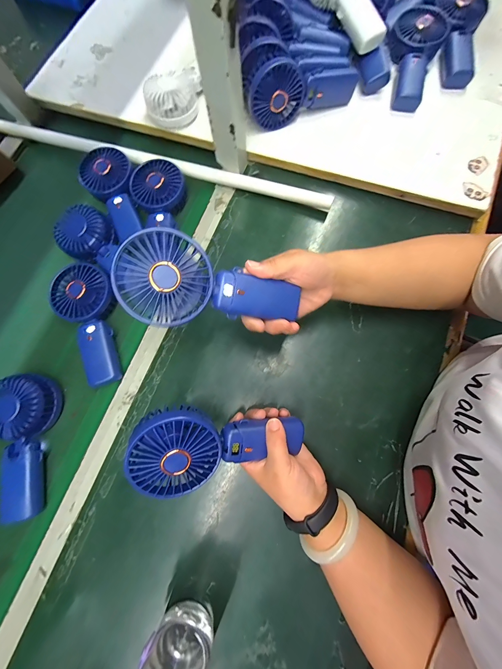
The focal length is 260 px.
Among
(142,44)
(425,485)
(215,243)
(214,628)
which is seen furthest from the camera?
(142,44)

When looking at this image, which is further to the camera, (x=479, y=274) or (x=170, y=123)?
(x=170, y=123)

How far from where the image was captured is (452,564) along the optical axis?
7.75 inches

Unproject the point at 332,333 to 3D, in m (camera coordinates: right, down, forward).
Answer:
(0.121, -0.001, 0.386)

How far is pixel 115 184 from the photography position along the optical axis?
0.433 meters

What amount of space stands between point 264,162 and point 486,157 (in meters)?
0.352

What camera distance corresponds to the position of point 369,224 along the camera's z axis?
0.429 m

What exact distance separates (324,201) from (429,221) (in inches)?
6.99

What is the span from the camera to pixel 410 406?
356 millimetres

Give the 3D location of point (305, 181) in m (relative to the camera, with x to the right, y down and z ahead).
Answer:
(0.092, -0.259, 0.439)

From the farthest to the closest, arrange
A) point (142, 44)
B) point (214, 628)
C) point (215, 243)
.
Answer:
point (142, 44) → point (215, 243) → point (214, 628)

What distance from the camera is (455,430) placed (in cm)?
22.6

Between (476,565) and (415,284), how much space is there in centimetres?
26.6

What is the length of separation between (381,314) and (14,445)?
0.545 m

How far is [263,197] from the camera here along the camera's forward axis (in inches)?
17.23

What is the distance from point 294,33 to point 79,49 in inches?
16.68

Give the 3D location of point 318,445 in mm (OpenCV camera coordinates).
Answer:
(90, 149, 349)

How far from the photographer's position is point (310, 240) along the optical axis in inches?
16.70

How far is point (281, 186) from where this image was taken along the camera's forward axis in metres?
0.420

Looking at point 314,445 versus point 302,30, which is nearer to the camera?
point 314,445

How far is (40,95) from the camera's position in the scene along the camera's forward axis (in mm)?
483

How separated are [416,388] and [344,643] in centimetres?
31.1
